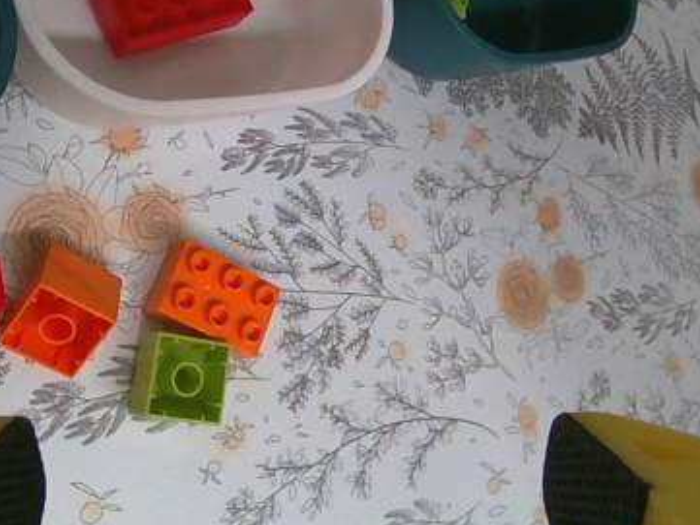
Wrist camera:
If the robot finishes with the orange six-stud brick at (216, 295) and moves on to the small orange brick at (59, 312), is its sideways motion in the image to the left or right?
Left.
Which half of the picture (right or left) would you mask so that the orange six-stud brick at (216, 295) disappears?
Left.
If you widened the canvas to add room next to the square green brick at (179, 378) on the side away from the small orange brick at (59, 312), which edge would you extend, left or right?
Right.
